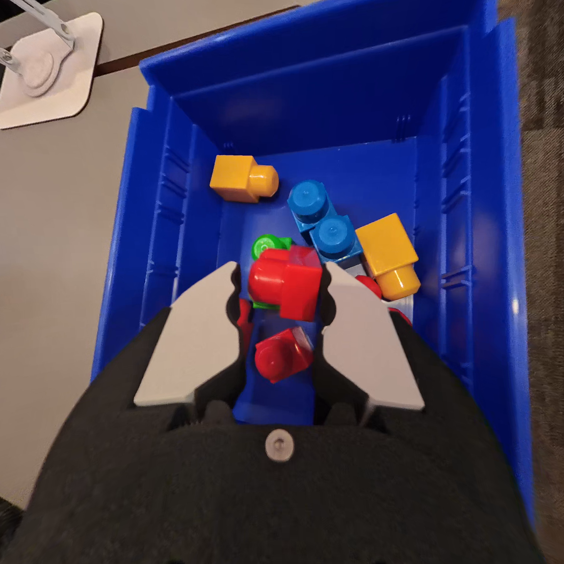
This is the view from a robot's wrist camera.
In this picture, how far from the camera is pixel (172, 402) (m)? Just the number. 0.061
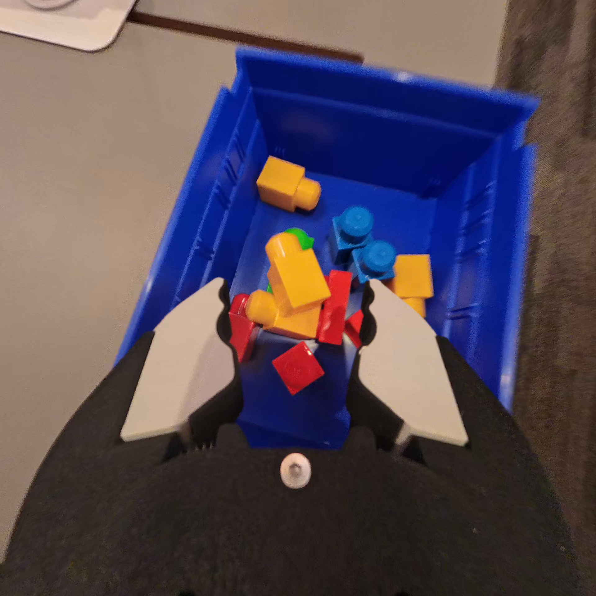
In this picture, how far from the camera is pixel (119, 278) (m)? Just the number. 0.259
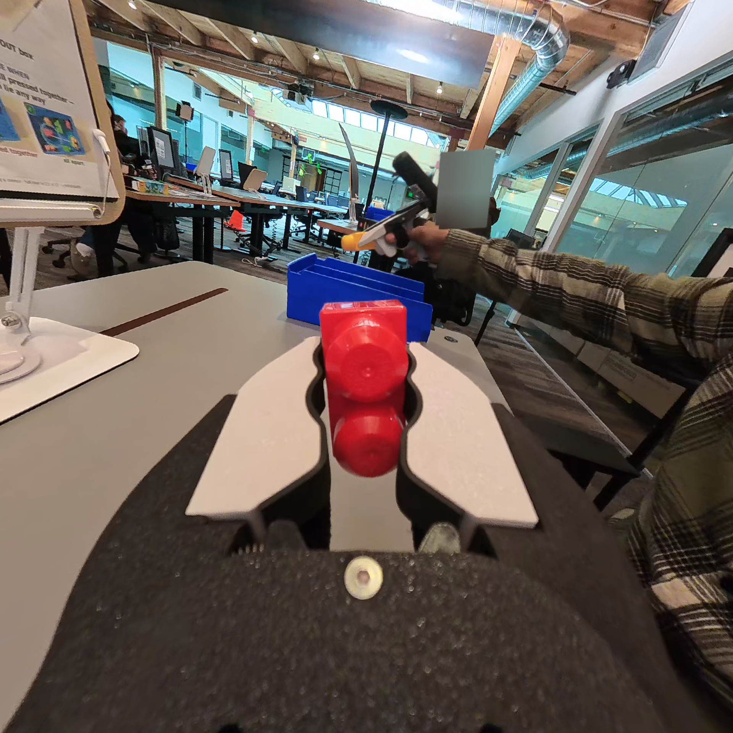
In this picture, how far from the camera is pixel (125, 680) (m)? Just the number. 0.039
